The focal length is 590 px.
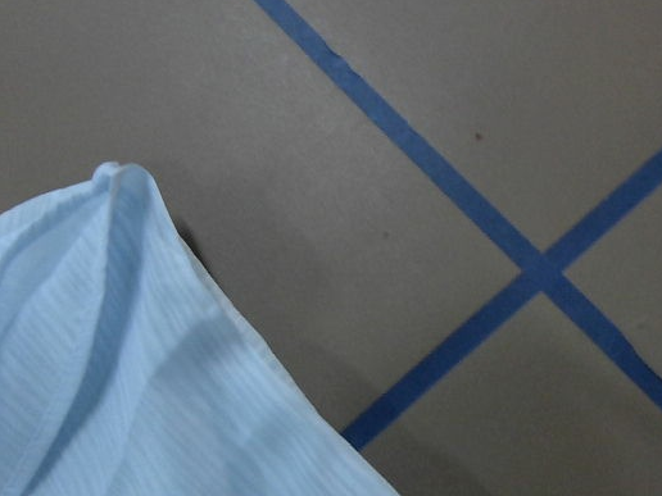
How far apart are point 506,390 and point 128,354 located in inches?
5.87

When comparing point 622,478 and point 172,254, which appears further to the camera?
point 172,254

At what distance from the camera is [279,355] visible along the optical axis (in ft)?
0.777

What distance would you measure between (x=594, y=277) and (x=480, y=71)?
0.097 meters

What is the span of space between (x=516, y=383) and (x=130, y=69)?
223 millimetres

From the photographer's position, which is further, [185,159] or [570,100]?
[185,159]

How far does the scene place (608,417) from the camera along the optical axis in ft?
0.673

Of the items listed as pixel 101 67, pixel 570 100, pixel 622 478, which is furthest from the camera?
pixel 101 67

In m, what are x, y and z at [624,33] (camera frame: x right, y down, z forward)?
(0.117, -0.086, 0.237)

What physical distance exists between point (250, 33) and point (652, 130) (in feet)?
0.577

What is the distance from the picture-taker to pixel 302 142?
25.8 cm

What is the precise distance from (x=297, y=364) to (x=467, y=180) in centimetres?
10.0

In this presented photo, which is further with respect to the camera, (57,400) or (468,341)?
(57,400)

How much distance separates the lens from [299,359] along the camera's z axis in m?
0.235

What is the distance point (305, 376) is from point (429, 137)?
109 mm

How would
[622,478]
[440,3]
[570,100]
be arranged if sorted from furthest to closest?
[440,3], [570,100], [622,478]

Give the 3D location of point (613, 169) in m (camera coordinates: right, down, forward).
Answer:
(0.108, -0.030, 0.225)

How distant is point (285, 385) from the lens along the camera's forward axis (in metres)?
0.221

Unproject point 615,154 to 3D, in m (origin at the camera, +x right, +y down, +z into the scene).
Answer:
(0.109, -0.036, 0.226)

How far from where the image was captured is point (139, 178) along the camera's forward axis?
249 mm

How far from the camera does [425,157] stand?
0.799ft

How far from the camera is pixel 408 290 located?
23.2 centimetres

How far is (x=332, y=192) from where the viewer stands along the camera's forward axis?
0.816ft
